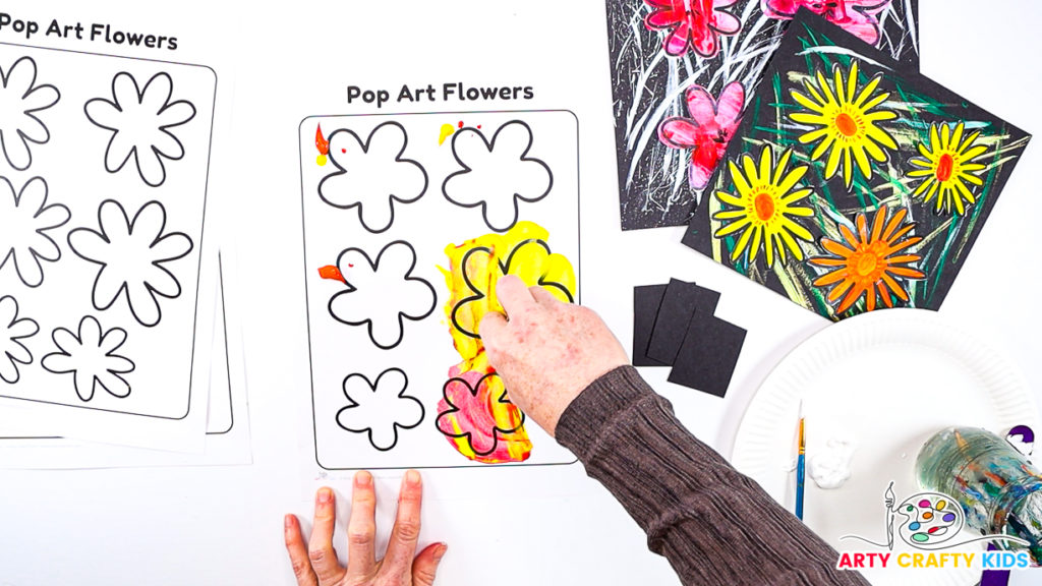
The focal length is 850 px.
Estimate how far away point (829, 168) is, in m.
0.604
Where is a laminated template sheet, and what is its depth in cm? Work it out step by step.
Location: (428, 278)
Edges: (394, 465), (460, 115)
Apparent size = sqrt((460 - 394)**2 + (465 - 115)**2) = 356 px
Physical size ~ 25.2 cm
Depth = focal length * physical size / apparent size = 850 * 25.2 / 356 = 60.2 cm
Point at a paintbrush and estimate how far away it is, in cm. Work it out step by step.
Location: (800, 465)
Edges: (799, 518), (801, 400)
Apparent size = sqrt((801 - 799)**2 + (518 - 400)**2) = 118 px
Physical size ~ 8.5 cm
Depth = focal length * physical size / apparent size = 850 * 8.5 / 118 = 61.2 cm
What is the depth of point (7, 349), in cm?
61.8
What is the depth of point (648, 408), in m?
0.483
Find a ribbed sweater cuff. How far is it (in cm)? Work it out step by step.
Location: (599, 409)
Edges: (562, 445), (637, 372)
Apparent size = sqrt((637 - 562)**2 + (445 - 372)**2) = 105 px
Physical size ~ 6.0 cm
Depth = focal length * physical size / apparent size = 850 * 6.0 / 105 = 48.6 cm
